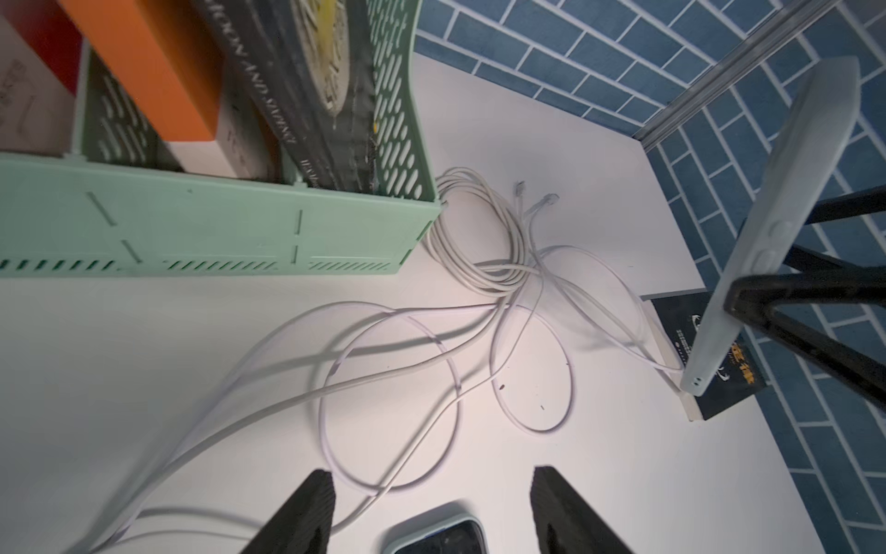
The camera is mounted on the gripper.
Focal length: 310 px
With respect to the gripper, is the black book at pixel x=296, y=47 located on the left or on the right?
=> left
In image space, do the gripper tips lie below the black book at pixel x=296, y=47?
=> yes
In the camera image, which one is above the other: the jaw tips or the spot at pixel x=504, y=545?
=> the jaw tips
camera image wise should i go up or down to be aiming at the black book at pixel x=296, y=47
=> up
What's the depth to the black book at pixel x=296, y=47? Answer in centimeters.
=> 11.1
